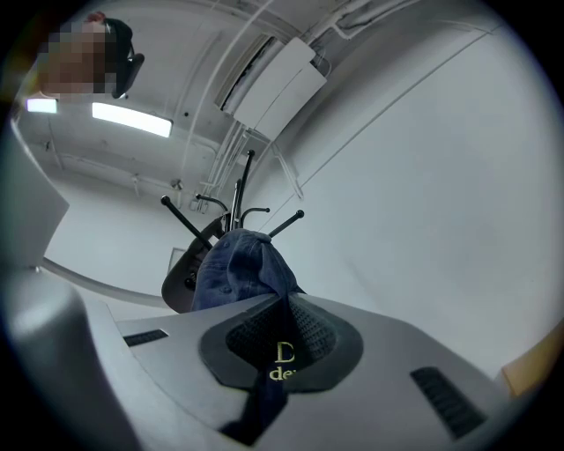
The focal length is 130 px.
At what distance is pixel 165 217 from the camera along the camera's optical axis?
209.6 cm

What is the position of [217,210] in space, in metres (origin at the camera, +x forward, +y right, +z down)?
(2.754, -1.445, -0.345)

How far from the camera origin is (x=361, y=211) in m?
0.670

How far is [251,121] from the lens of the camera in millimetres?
1267

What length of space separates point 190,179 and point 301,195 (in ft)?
6.898

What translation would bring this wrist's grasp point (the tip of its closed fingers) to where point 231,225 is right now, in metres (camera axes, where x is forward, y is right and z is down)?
(0.277, -0.147, -0.055)

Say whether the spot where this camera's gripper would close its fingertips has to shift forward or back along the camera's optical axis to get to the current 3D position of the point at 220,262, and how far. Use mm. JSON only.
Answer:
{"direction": "forward", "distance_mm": 20}

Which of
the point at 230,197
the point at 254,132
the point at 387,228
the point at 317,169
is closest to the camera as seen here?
the point at 387,228

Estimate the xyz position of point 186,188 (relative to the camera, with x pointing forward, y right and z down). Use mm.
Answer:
(2133, -1807, -691)

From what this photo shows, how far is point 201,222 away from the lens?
2547 mm

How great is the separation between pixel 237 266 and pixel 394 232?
679 mm

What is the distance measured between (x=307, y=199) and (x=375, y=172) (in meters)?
0.552

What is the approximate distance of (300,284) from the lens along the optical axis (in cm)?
86.2

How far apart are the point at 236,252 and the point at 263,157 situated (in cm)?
214.1

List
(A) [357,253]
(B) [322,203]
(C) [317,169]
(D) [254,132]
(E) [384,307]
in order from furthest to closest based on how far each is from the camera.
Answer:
(D) [254,132] → (C) [317,169] → (B) [322,203] → (A) [357,253] → (E) [384,307]

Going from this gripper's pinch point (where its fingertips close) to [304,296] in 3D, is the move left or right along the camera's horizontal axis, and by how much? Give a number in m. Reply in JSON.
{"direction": "right", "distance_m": 0.024}

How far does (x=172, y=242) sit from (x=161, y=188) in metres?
1.022

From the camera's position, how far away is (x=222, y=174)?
6.876ft

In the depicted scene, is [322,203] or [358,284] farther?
[322,203]

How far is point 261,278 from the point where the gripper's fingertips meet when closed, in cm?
1.4

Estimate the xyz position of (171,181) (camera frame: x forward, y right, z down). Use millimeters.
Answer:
(1746, -1822, -719)

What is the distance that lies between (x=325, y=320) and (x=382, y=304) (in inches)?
25.05

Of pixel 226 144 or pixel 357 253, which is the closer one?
pixel 357 253

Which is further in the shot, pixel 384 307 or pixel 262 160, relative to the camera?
pixel 262 160

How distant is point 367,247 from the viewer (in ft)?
1.953

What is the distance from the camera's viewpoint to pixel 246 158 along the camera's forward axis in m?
2.058

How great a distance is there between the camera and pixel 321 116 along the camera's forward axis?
125.0 cm
